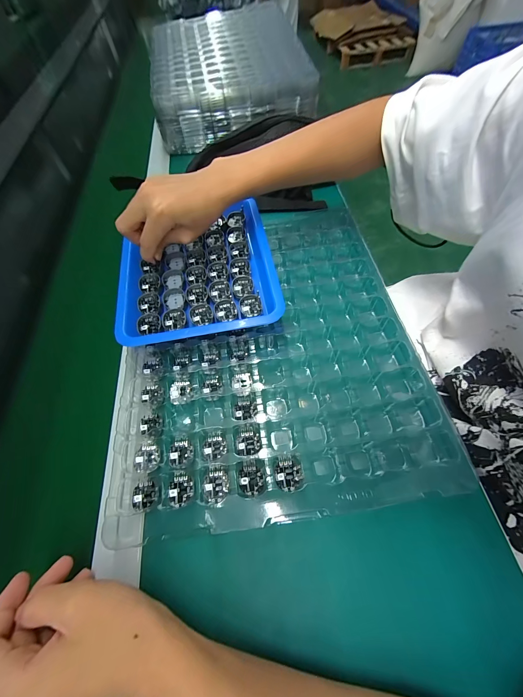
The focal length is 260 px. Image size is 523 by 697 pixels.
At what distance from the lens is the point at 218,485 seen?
0.761ft

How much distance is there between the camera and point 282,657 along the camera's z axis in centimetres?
17.9

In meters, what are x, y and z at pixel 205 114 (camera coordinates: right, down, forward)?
(-0.101, -0.421, 0.474)

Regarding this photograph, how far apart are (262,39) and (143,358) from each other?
70.3 centimetres

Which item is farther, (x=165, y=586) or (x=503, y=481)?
(x=503, y=481)

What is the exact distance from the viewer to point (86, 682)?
14.6 centimetres

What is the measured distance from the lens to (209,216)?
289 millimetres

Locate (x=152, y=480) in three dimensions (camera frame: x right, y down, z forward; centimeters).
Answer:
(-9.8, 11.8, 23.6)

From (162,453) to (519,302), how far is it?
1.130 feet

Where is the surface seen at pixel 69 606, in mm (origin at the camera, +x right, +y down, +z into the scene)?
(-117, 157, 161)

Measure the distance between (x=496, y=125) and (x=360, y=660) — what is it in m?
0.42

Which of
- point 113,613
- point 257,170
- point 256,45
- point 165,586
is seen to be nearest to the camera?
point 113,613

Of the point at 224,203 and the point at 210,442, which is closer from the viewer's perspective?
the point at 210,442

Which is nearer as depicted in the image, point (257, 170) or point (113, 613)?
point (113, 613)

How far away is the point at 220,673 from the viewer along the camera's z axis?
15.1 centimetres

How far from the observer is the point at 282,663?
0.18 meters

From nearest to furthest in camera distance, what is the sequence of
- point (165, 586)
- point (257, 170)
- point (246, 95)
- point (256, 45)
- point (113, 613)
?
point (113, 613)
point (165, 586)
point (257, 170)
point (246, 95)
point (256, 45)

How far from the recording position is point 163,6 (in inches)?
36.11

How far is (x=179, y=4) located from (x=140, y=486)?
1.51 metres

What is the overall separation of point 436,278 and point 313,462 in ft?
1.22

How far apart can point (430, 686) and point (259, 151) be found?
1.543ft

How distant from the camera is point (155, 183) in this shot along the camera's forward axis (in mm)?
267

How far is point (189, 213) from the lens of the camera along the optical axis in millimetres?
272
